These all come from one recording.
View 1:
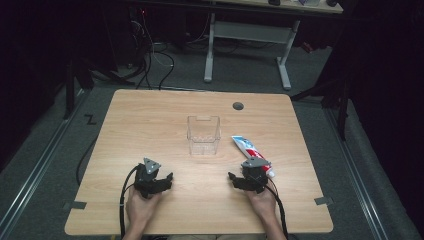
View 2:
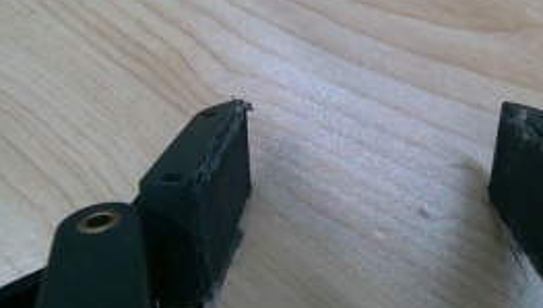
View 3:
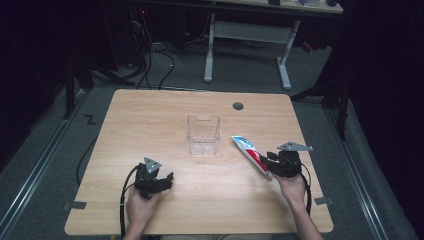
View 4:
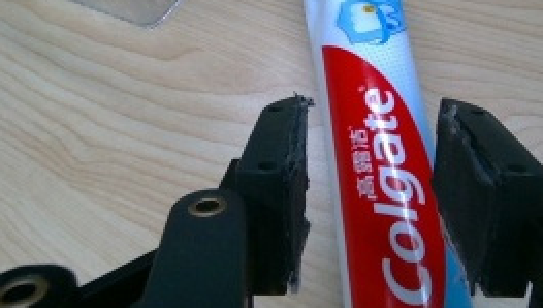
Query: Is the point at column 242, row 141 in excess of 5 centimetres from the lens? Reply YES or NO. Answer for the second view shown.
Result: YES
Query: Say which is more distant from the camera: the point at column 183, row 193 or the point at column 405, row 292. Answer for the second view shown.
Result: The point at column 405, row 292
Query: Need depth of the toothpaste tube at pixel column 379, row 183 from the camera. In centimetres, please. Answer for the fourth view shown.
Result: 13.5 centimetres
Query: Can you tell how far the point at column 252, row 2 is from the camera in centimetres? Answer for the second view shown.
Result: 13.5 centimetres
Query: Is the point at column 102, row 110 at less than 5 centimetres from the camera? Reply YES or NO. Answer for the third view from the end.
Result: NO
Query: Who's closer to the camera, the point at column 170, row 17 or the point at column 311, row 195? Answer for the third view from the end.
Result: The point at column 311, row 195
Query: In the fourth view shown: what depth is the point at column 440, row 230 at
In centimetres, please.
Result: 12.7 centimetres
